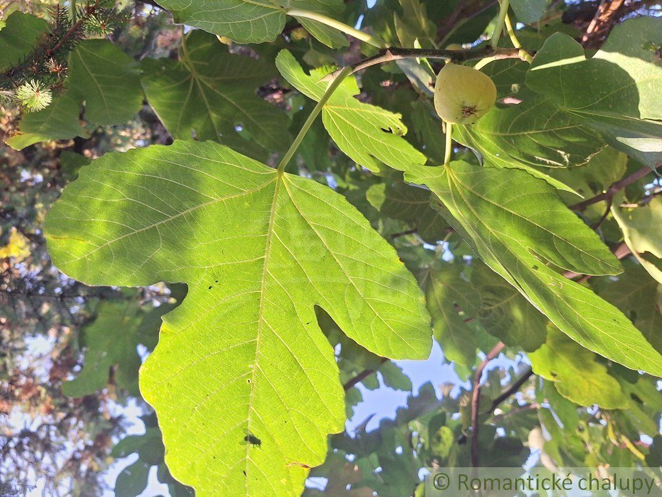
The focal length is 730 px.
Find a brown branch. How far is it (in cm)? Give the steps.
Position in the image: (429, 54)
Opposite edges: (322, 78), (518, 48)
Size in pixels = √((518 - 322)² + (78 - 48)²) = 198 px
Real size ≈ 11.2 cm
Distance from the camera = focal length × real size / size in pixels = 730 × 11.2 / 198 = 41.3 cm
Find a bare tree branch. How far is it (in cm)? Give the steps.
Position in the image: (478, 403)
Opposite edges: (471, 465), (499, 342)
Size in pixels = √((499 - 471)² + (465 - 342)²) = 126 px
Real size ≈ 14.0 cm
Distance from the camera = focal length × real size / size in pixels = 730 × 14.0 / 126 = 81.1 cm
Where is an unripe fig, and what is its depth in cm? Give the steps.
Position in the image: (463, 94)
Opposite edges: (434, 87), (494, 101)
Size in pixels = √((494 - 434)² + (101 - 87)²) = 62 px
Real size ≈ 3.4 cm
Distance from the camera = focal length × real size / size in pixels = 730 × 3.4 / 62 = 40.0 cm
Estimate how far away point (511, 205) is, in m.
0.443
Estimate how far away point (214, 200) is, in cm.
45.6
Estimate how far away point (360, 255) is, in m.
0.455
